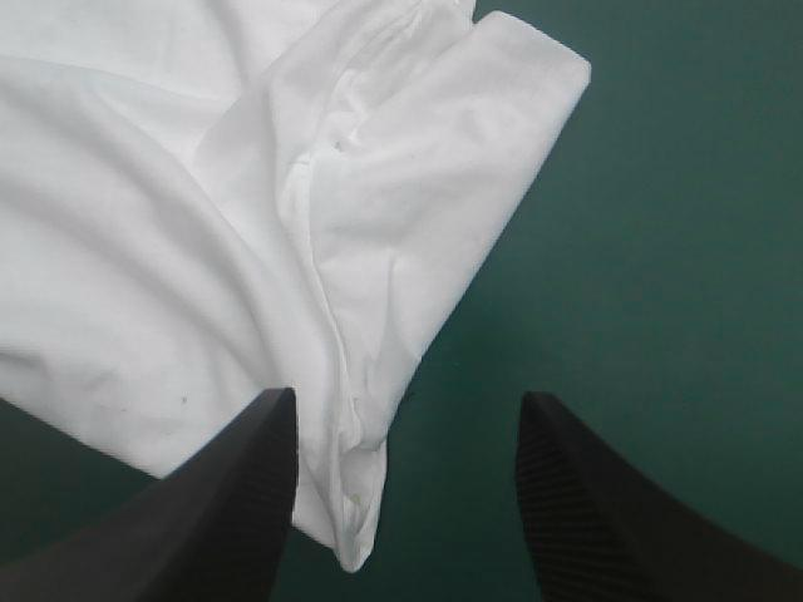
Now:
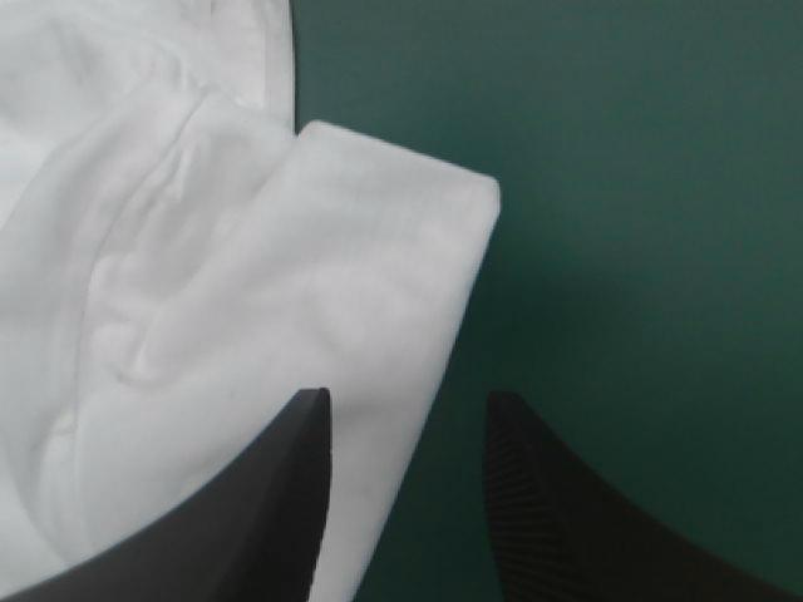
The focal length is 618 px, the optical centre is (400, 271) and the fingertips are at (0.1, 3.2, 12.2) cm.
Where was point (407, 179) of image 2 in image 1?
[541, 52]
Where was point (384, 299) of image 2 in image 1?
[514, 118]
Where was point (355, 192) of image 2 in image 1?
[510, 54]
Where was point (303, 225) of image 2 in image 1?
[474, 68]
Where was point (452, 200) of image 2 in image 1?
[564, 68]
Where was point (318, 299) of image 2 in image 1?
[473, 113]
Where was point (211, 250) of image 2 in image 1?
[408, 82]
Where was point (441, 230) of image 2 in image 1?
[555, 84]
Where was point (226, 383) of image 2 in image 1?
[408, 153]
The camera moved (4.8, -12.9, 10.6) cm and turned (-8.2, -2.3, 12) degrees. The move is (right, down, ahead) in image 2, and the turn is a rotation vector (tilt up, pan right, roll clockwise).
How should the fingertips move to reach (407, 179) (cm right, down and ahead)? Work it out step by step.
Same point in image 1: (541, 52)
Lens distortion: small
Corrected for the turn = (541, 52) rotated by (8.2, 2.3, -12) degrees = (515, -86)
Parallax in y = -86 - 179 = -265 px
Pixels from centre = -86 - 271 = -357 px
Depth = (focal length * move down - pixels from centre * move ahead) / parallax = (618 * (-12.9) - (-357) * 10.6) / (-265) = (-7972.2 - (-3784.2)) / (-265) = -4188 / (-265) = 15.8 cm
Right of the camera = (x - centre x) * depth / focal length = (407 - 400) * 15.8 / 618 = 0.2 cm
Down from the camera = (y - centre y) * depth / focal length = (179 - 271) * 15.8 / 618 = -2.4 cm
From the fingertips = (right, down, depth) - fingertips = (0.2, -2.4, 15.8) - (0.1, 3.2, 12.2) = (0.1, -5.6, 3.6) cm
Is that point where the fingertips would close? no
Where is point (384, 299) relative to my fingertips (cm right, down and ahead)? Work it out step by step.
Same point in image 1: (514, 118)
Lens distortion: small
Corrected for the turn = (514, 118) rotated by (8.2, 2.3, -12) degrees = (500, -6)
Parallax in y = -6 - 299 = -305 px
Pixels from centre = -6 - 271 = -277 px
Depth = (focal length * move down - pixels from centre * move ahead) / parallax = (618 * (-12.9) - (-277) * 10.6) / (-305) = (-7972.2 - (-2936.2)) / (-305) = -5036 / (-305) = 16.5 cm
Right of the camera = (x - centre x) * depth / focal length = (384 - 400) * 16.5 / 618 = -0.4 cm
Down from the camera = (y - centre y) * depth / focal length = (299 - 271) * 16.5 / 618 = 0.7 cm
From the fingertips = (right, down, depth) - fingertips = (-0.4, 0.7, 16.5) - (0.1, 3.2, 12.2) = (-0.5, -2.5, 4.3) cm
Is that point where the fingertips would close? no
